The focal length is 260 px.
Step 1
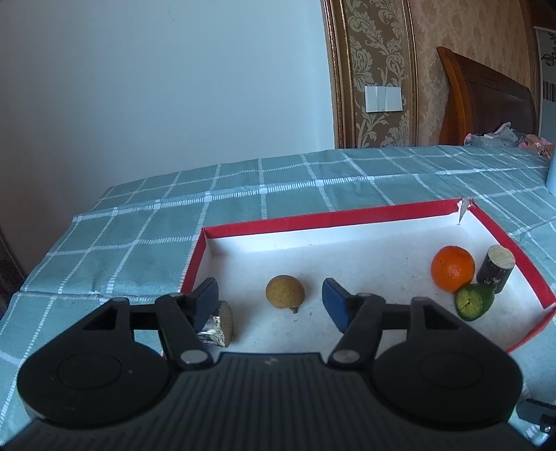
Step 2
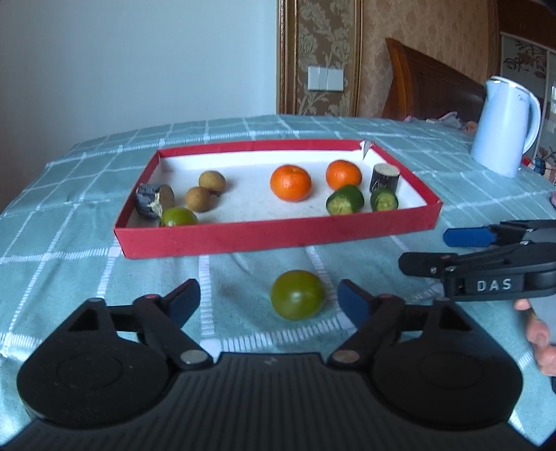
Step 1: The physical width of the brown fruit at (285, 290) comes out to 3.2 cm.
